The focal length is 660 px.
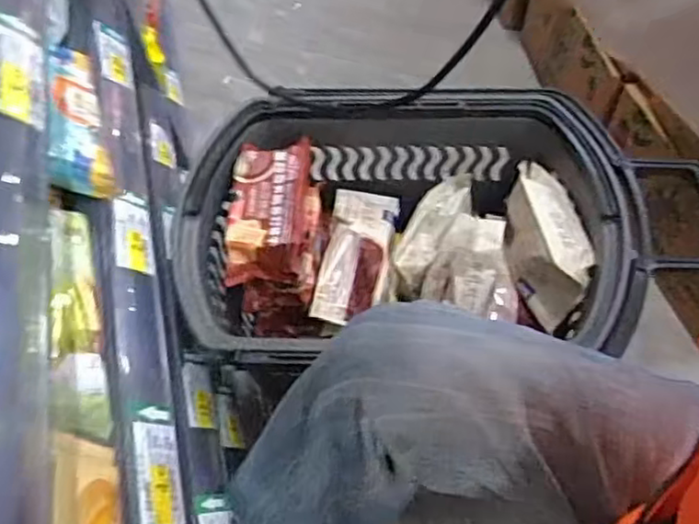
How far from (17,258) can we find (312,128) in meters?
0.424

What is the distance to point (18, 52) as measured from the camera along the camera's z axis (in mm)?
391

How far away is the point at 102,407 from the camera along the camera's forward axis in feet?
1.515

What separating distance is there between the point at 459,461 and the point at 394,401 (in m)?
0.081

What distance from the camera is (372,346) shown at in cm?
47.4

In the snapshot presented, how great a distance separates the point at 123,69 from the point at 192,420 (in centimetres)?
38.5

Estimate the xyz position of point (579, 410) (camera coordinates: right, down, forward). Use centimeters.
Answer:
(17.3, 11.1, 49.6)

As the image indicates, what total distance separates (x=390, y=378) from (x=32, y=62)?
30.3 centimetres

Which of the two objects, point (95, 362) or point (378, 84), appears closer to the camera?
point (95, 362)

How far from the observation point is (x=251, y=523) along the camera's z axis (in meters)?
0.668

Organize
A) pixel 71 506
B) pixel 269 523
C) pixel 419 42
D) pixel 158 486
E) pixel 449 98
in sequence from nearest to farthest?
1. pixel 71 506
2. pixel 158 486
3. pixel 269 523
4. pixel 449 98
5. pixel 419 42

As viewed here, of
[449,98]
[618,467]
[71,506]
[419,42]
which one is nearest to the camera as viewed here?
[71,506]

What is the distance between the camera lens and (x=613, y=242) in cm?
69.2

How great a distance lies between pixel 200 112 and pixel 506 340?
3.165ft

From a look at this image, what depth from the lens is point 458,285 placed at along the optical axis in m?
0.757

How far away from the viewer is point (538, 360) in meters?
0.504

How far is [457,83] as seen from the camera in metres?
1.365

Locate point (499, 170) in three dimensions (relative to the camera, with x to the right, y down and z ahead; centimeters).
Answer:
(19.6, -11.9, 86.4)

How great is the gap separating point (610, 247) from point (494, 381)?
0.285m

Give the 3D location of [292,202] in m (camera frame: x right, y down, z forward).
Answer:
(-0.065, -0.068, 0.755)

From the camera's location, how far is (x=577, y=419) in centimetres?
49.6

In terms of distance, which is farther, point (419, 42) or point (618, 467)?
point (419, 42)

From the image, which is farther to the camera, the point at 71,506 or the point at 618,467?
the point at 618,467
